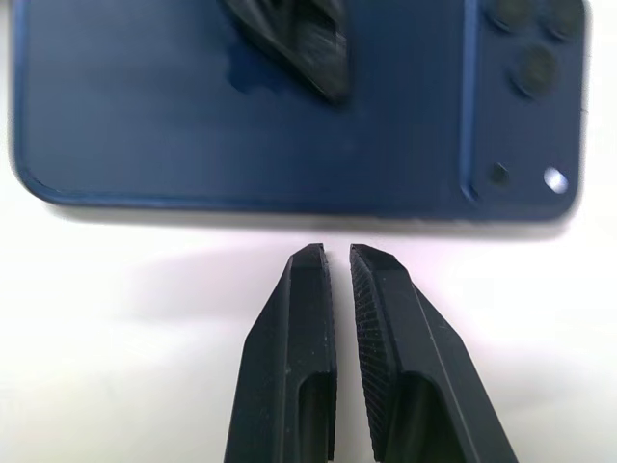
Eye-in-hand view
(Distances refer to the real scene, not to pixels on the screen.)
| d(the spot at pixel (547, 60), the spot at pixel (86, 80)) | 0.12 meters |
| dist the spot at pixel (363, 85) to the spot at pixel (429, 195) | 0.03 meters |
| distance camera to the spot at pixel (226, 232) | 0.10 meters |
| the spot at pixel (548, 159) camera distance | 0.11 meters |
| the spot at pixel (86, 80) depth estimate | 0.09 meters |
